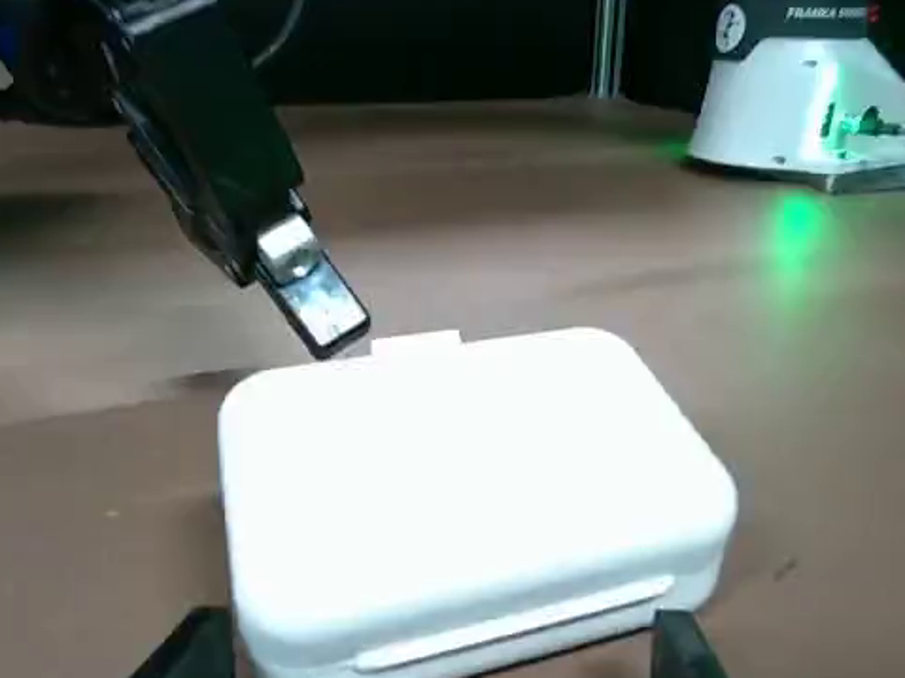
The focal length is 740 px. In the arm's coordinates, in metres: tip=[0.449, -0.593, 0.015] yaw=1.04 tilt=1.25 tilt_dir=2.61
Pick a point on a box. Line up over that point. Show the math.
Box: pixel (473, 493)
Going straight down, the gripper lands at: (446, 618)
Error right in the picture: about 0.006 m
Error up in the picture: about 0.007 m
Picture right, in the arm's axes = (cos(yaw), sin(yaw)) = (cos(1.04), sin(1.04)) = (0.506, 0.862)
Picture up, in the arm's axes = (-sin(yaw), cos(yaw)) = (-0.862, 0.506)
Move = error right * picture right + error up * picture up = 0.006 * (0.506, 0.862) + 0.007 * (-0.862, 0.506) = (-0.003, 0.009) m
New position = tip + move = (0.449, -0.593) + (-0.003, 0.009) = (0.446, -0.584) m
Length of the move = sqrt((-0.003)^2 + 0.009^2) = 0.009 m
Lined up already (within 0.02 m)? 0.009 < 0.02, so yes
